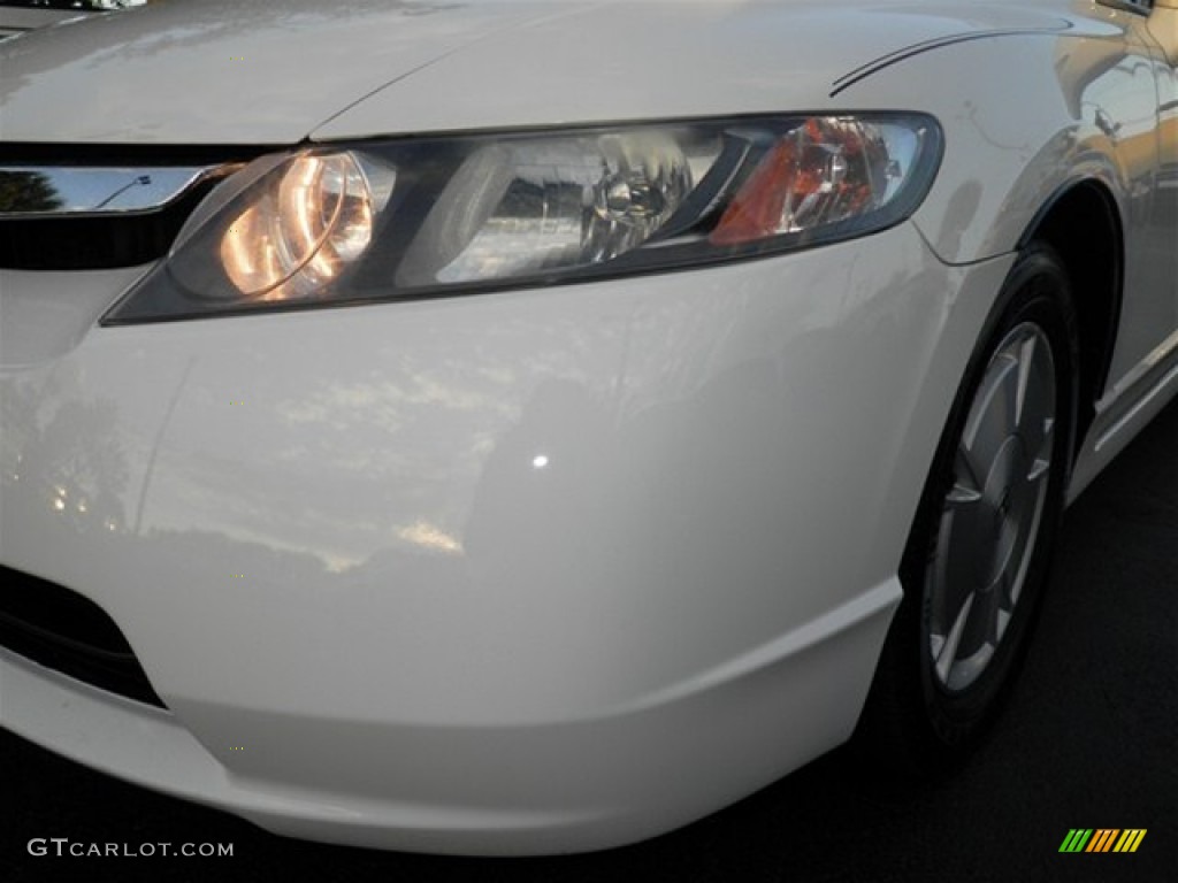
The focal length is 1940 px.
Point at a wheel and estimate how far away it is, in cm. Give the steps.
Position in the image: (984, 531)
Opposite edges: (918, 772), (1049, 248)
Size in pixels = √((1049 - 918)² + (772 - 248)²) = 540 px
Real size ≈ 54.6 cm
Distance = focal length × real size / size in pixels = 1940 × 54.6 / 540 = 196.2 cm
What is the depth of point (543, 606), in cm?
151.8
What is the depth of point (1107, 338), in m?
2.21
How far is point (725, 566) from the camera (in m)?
1.56
